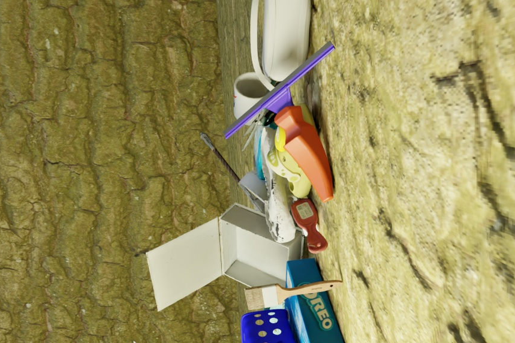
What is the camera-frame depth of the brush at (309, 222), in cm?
91.8
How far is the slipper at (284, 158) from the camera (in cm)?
92.9
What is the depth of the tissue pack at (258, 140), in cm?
121.2
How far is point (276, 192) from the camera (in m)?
1.011
